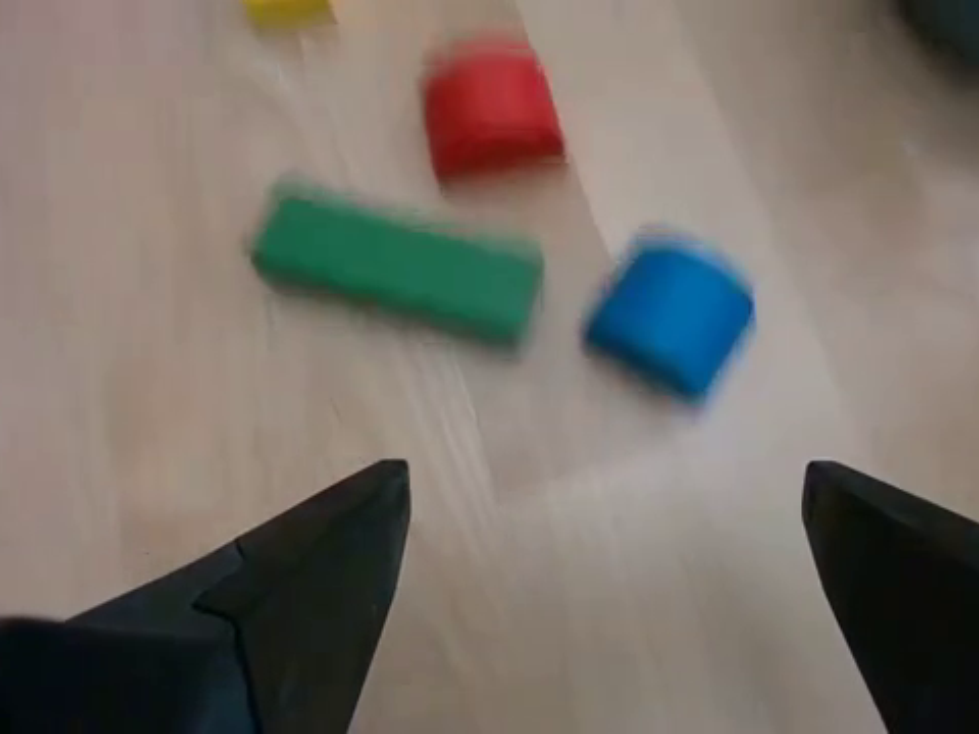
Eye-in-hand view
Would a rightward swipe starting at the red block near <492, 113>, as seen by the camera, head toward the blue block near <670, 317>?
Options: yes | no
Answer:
yes
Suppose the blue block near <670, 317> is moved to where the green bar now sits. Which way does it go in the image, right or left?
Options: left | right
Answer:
left
